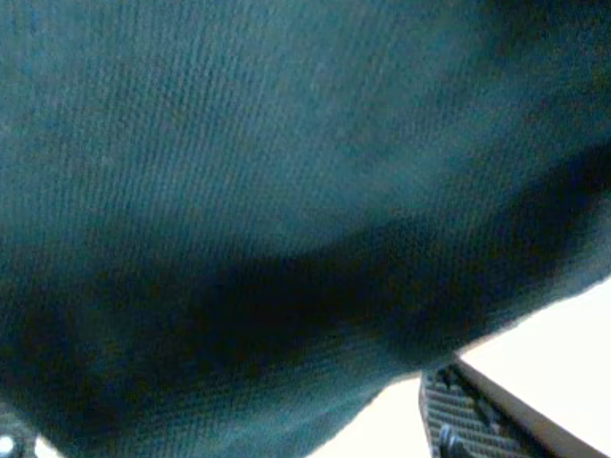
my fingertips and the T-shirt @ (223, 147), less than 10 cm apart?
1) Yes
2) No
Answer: 1
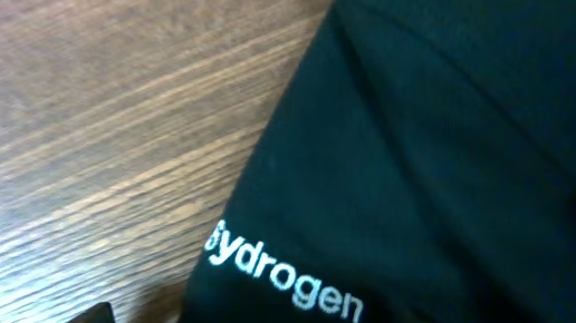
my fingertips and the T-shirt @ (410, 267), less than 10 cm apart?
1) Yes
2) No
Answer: 1
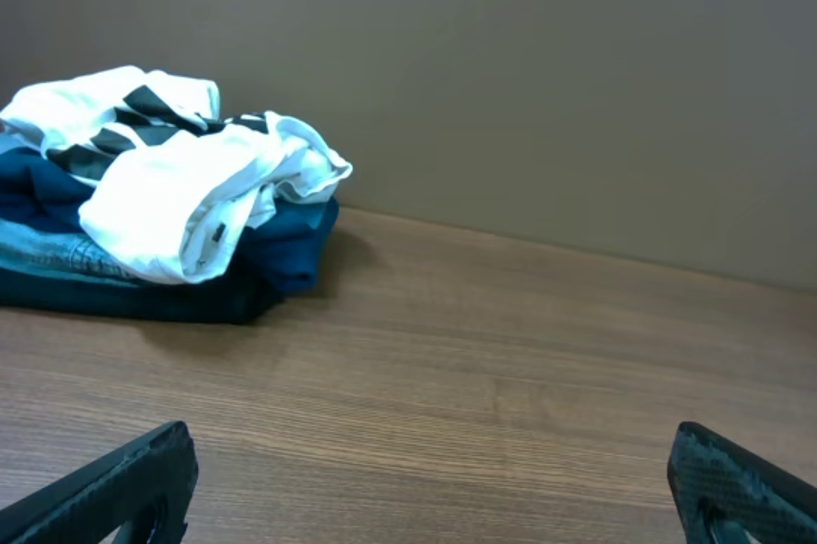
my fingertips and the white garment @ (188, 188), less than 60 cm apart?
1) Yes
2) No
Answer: 1
